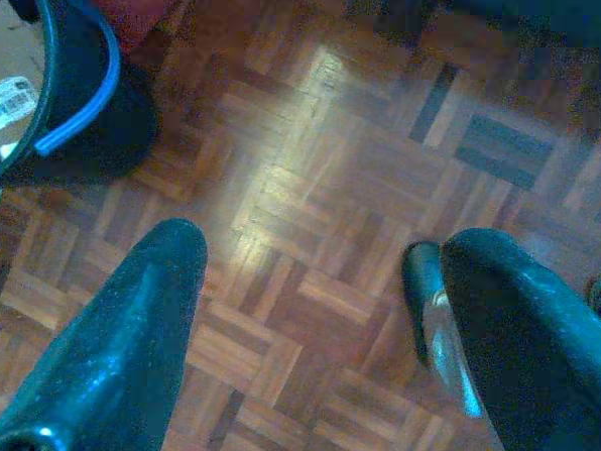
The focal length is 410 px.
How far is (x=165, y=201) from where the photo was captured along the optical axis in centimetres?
68.8

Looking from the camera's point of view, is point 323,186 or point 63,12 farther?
point 323,186

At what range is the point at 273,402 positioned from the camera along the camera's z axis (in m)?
0.69

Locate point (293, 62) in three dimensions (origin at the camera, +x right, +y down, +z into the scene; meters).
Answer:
(-0.012, -0.261, 0.647)

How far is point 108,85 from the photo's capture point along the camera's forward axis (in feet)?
1.48

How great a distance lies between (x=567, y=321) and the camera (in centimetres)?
6.4

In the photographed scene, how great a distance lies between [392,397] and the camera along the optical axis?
0.66 meters

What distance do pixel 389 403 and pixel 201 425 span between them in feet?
1.08

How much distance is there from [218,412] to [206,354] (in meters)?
0.10

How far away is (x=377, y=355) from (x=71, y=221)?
579 mm

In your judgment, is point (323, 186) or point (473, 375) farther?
point (323, 186)

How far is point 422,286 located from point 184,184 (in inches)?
16.23

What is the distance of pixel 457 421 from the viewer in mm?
656

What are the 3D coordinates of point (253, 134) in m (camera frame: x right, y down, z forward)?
(-0.078, -0.148, 0.661)

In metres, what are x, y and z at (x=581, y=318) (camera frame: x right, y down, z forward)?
(0.044, 0.014, 0.064)

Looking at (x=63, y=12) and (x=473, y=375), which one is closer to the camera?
(x=473, y=375)

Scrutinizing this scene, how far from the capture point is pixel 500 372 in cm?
7.7

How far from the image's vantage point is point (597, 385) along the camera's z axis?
56 mm

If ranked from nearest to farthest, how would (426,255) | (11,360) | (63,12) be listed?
(63,12), (426,255), (11,360)

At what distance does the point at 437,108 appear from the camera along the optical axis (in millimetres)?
627

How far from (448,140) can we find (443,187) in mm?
72

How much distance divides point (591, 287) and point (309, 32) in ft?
1.91

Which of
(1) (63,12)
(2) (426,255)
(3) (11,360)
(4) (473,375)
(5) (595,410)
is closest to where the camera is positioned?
(5) (595,410)
